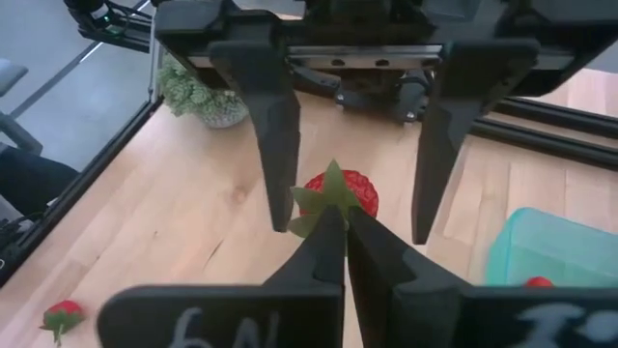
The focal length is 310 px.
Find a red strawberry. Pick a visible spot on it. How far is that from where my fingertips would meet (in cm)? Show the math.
Where the fingertips would meet: at (336, 227), depth ≈ 10.9 cm
Red strawberry: at (63, 315), depth ≈ 33.4 cm
Forward = object depth - fingertip depth = 33.4 - 10.9 = 22.5 cm
Right of the fingertips ≈ -27.2 cm
Down from the fingertips ≈ 13.4 cm
Distance = √(forward² + right² + down²) = √(22.5² + (-27.2)² + 13.4²) = 37.8 cm
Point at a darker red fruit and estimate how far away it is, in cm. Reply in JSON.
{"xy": [359, 184], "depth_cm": 12.2}
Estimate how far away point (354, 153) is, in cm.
44.7
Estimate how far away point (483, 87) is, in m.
0.118
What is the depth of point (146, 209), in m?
0.426
